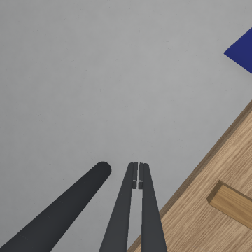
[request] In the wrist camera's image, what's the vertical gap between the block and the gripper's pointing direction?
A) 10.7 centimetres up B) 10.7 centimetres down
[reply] B) 10.7 centimetres down
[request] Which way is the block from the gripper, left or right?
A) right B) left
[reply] A) right
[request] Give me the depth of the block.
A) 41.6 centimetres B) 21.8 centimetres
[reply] B) 21.8 centimetres
